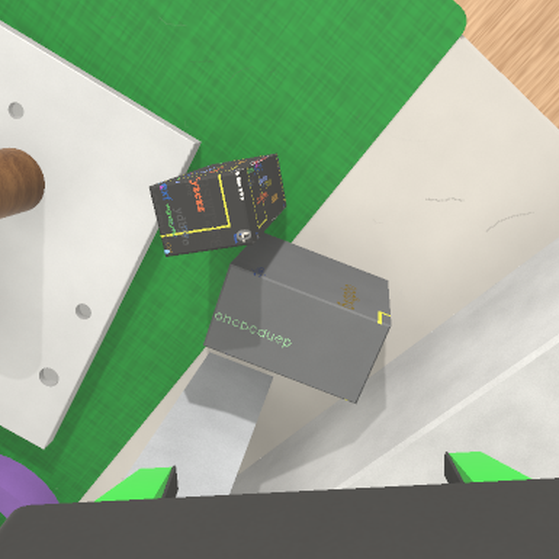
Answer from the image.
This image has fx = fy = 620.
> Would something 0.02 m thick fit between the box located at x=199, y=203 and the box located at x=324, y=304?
no
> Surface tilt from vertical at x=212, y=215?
approx. 90 deg
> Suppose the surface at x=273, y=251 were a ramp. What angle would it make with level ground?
approx. 90 deg
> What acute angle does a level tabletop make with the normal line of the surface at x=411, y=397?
approx. 0 deg
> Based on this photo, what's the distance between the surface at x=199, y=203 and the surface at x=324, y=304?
approx. 0.07 m
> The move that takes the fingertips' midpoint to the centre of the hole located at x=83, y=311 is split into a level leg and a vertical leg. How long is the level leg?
approx. 0.14 m
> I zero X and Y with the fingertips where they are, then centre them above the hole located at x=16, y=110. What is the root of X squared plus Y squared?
approx. 0.18 m
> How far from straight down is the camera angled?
approx. 17 deg
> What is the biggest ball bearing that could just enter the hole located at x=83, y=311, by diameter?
approx. 0.01 m
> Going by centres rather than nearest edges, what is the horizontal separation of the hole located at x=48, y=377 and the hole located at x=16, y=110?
approx. 0.14 m
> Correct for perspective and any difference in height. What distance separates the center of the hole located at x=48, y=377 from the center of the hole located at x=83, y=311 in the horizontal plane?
approx. 0.05 m
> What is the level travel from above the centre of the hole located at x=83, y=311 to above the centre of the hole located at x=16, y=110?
approx. 0.11 m
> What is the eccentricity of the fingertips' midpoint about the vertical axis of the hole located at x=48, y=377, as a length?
approx. 0.18 m
